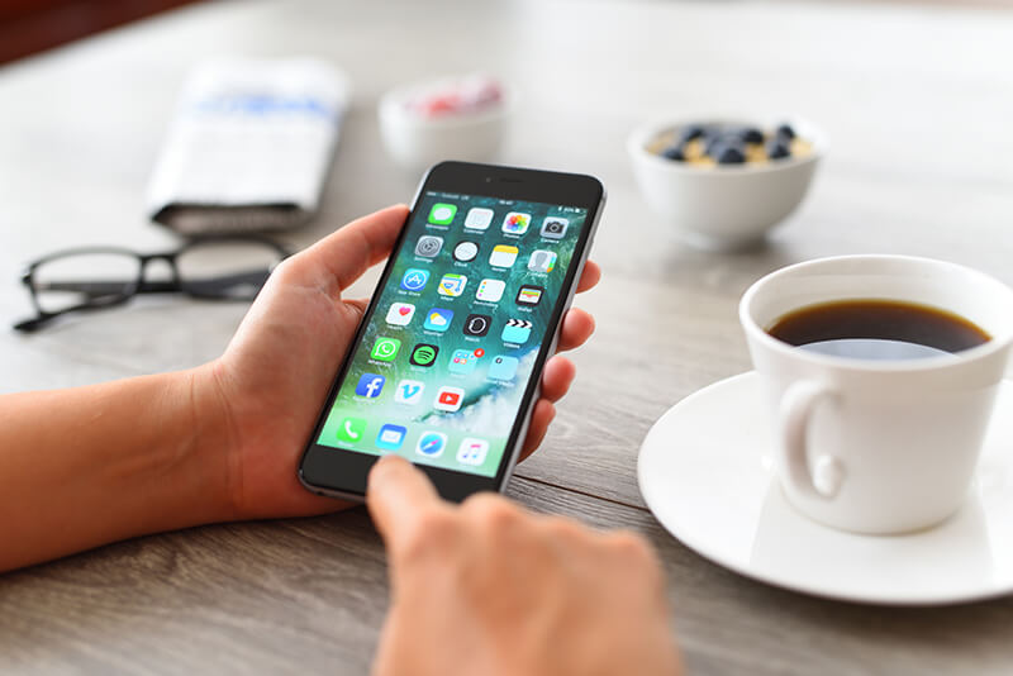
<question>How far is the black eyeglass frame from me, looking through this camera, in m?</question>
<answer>roughly 0.780 m</answer>
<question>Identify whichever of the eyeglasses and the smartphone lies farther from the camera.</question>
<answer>the eyeglasses</answer>
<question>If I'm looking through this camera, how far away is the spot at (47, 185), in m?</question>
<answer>roughly 0.927 m</answer>
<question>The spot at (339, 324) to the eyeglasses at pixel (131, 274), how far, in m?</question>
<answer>roughly 0.233 m</answer>
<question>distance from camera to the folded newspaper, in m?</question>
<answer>roughly 0.889 m</answer>
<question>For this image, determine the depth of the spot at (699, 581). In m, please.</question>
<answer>roughly 0.555 m</answer>
